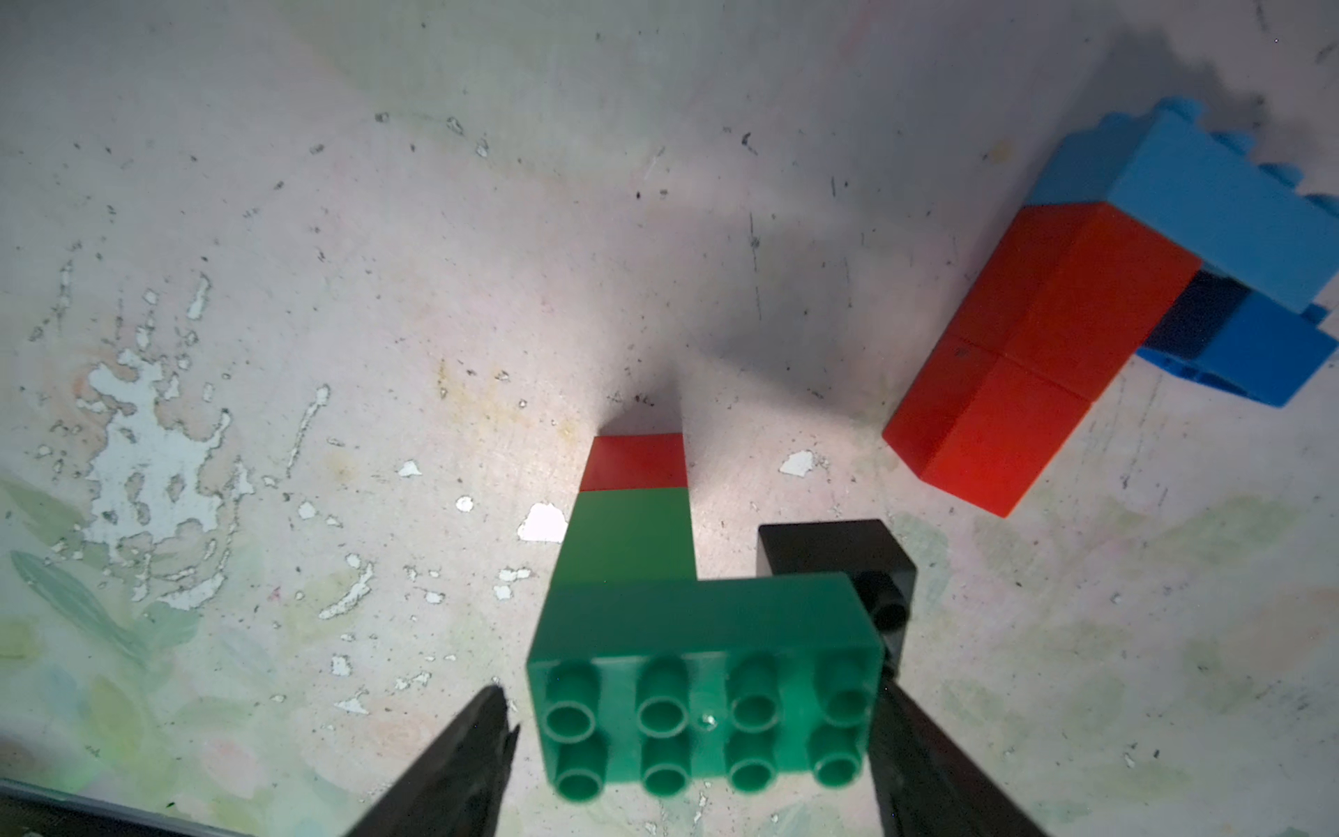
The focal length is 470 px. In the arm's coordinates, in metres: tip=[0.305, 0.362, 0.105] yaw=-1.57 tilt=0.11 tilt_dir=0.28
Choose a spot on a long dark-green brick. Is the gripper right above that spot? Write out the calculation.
Long dark-green brick: at (703, 689)
Going straight down, the gripper lands at: (679, 701)
Gap right in the picture ≈ 0.004 m
Gap up in the picture ≈ 0.020 m
Picture right, in the arm's axes = (cos(yaw), sin(yaw)) = (cos(-1.57), sin(-1.57)) = (0.001, -1.000)
Picture up, in the arm's axes = (-sin(yaw), cos(yaw)) = (1.000, 0.001)
Move = gap right * picture right + gap up * picture up = 0.004 * (0.001, -1.000) + 0.020 * (1.000, 0.001) = (0.020, -0.004) m
New position = tip + move = (0.305, 0.362) + (0.020, -0.004) = (0.325, 0.358) m
Length of the move = sqrt(0.020^2 + (-0.004)^2) = 0.02040 m
Lined up (within 0.02 m)? 0.02040 >= 0.02, so no
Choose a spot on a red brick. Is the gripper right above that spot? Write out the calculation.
Red brick: at (637, 461)
Going straight down, the gripper lands at: (679, 701)
Gap right in the picture ≈ -0.016 m
Gap up in the picture ≈ 0.018 m
Picture right, in the arm's axes = (cos(yaw), sin(yaw)) = (cos(-1.57), sin(-1.57)) = (0.001, -1.000)
Picture up, in the arm's axes = (-sin(yaw), cos(yaw)) = (1.000, 0.001)
Move = gap right * picture right + gap up * picture up = -0.016 * (0.001, -1.000) + 0.018 * (1.000, 0.001) = (0.018, 0.016) m
New position = tip + move = (0.305, 0.362) + (0.018, 0.016) = (0.323, 0.378) m
Length of the move = sqrt(0.018^2 + 0.016^2) = 0.024 m
Lined up (within 0.02 m)? 0.024 >= 0.02, so no
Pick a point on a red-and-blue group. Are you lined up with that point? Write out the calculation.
Red-and-blue group: at (1050, 340)
Going straight down, the gripper lands at: (679, 701)
Gap right in the picture ≈ 0.098 m
Gap up in the picture ≈ 0.058 m
Picture right, in the arm's axes = (cos(yaw), sin(yaw)) = (cos(-1.57), sin(-1.57)) = (0.001, -1.000)
Picture up, in the arm's axes = (-sin(yaw), cos(yaw)) = (1.000, 0.001)
Move = gap right * picture right + gap up * picture up = 0.098 * (0.001, -1.000) + 0.058 * (1.000, 0.001) = (0.058, -0.098) m
New position = tip + move = (0.305, 0.362) + (0.058, -0.098) = (0.363, 0.264) m
Length of the move = sqrt(0.058^2 + (-0.098)^2) = 0.114 m
Lined up (within 0.02 m)? 0.114 >= 0.02, so no
